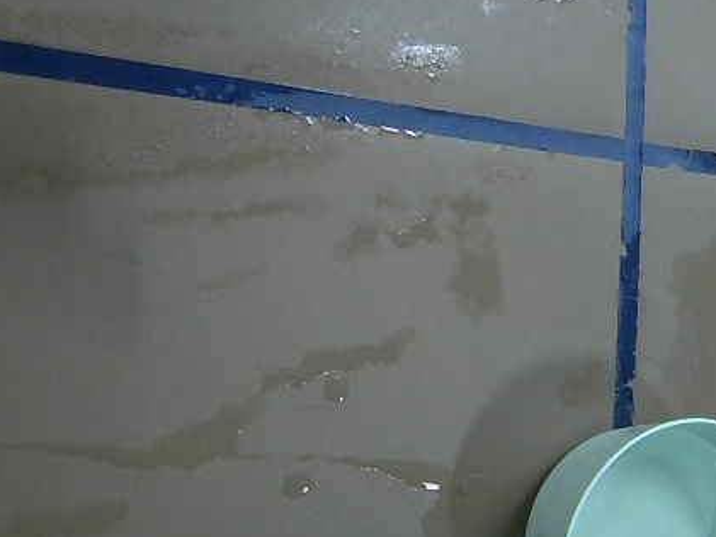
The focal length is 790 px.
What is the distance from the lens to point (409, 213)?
308 millimetres

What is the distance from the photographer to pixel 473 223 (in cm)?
31.7

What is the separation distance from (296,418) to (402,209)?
3.51 inches

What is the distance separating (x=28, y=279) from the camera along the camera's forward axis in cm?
26.3

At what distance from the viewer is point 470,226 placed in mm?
317

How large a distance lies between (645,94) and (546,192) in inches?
2.73

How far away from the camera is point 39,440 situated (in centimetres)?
26.2

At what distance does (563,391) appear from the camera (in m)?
0.33

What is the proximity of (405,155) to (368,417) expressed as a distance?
0.335 feet

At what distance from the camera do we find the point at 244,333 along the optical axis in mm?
285

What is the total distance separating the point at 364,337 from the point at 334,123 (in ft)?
0.27

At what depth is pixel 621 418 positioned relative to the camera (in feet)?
1.11

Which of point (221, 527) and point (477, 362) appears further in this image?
point (477, 362)

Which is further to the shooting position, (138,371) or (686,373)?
(686,373)

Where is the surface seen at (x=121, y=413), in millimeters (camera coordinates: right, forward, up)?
(-80, 271, -49)

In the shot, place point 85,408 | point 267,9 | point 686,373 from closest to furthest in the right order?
1. point 85,408
2. point 267,9
3. point 686,373

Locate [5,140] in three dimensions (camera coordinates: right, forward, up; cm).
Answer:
(-11.3, 26.3, 4.1)

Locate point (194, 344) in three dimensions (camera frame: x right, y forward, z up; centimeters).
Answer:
(-5.7, 27.9, -2.7)

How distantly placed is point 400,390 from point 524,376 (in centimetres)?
5.6

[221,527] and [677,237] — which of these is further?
[677,237]

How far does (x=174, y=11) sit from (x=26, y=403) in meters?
0.14

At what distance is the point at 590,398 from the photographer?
33.3 cm

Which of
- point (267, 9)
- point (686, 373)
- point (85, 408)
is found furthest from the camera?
point (686, 373)
